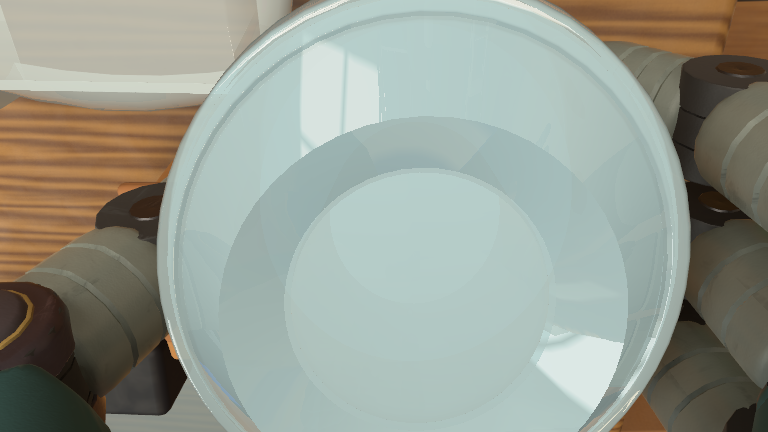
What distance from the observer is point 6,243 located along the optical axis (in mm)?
645

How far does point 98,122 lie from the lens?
0.560 meters

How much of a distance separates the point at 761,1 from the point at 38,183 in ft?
4.197

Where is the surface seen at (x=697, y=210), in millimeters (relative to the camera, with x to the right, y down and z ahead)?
(84, -1, 160)

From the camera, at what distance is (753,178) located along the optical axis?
0.124 m

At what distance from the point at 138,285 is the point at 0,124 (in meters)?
0.528

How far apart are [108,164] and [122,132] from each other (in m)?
0.041

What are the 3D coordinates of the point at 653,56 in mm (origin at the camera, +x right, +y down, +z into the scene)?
(72, -42, 159)

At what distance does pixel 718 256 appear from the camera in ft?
0.487

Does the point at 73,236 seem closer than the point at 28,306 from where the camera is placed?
No

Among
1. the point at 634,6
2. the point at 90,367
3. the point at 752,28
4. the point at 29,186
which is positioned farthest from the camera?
the point at 752,28

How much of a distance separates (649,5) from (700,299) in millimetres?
398

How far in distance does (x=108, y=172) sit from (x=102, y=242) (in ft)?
1.588

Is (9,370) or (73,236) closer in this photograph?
(9,370)

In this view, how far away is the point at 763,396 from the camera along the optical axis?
4.75 inches

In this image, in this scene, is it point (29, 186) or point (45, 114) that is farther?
point (29, 186)

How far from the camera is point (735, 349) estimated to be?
14.0 cm

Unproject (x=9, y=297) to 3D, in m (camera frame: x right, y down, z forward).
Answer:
(-0.081, 0.018, 0.129)

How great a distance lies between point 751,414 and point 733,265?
3.8 cm

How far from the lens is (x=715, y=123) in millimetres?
136

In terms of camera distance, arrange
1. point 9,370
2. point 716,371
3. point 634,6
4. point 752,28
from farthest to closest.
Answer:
1. point 752,28
2. point 634,6
3. point 716,371
4. point 9,370

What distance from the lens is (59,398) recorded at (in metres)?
0.112

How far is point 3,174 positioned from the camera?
23.53 inches
